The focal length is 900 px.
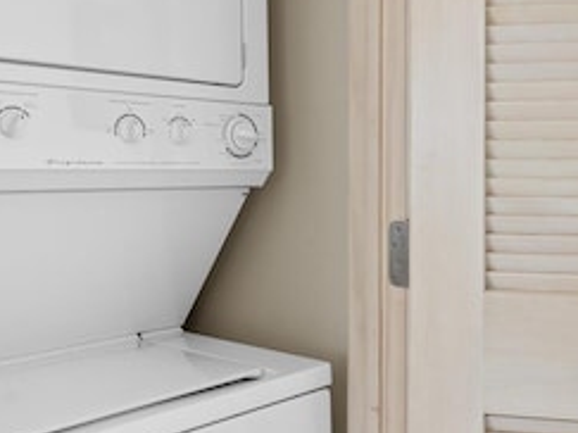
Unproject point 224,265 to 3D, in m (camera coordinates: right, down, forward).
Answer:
(-0.12, 0.10, 1.83)

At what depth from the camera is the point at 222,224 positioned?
1669mm

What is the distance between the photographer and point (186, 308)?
5.74ft

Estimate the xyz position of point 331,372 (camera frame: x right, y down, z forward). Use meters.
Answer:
(0.08, 0.28, 1.62)

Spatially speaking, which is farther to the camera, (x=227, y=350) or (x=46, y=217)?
(x=227, y=350)

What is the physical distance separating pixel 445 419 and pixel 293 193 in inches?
22.6

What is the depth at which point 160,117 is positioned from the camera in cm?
144

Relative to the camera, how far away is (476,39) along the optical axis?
125cm

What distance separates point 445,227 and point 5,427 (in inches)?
24.9

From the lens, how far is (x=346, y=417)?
64.2 inches

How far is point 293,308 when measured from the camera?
172cm

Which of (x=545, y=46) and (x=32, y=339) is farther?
(x=32, y=339)

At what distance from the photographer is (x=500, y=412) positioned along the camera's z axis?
1267mm

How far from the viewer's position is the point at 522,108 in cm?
123

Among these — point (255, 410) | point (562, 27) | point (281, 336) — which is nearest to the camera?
point (562, 27)

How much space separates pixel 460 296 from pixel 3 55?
0.71 metres

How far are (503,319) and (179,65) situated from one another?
2.16 feet

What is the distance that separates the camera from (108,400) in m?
1.29

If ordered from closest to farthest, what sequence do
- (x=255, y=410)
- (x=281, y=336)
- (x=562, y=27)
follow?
(x=562, y=27) < (x=255, y=410) < (x=281, y=336)

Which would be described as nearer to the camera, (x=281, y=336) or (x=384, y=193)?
(x=384, y=193)

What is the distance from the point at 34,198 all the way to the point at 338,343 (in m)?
0.61

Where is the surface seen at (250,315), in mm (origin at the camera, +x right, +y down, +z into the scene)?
(-69, 191, 1785)

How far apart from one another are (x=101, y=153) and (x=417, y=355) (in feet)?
1.82
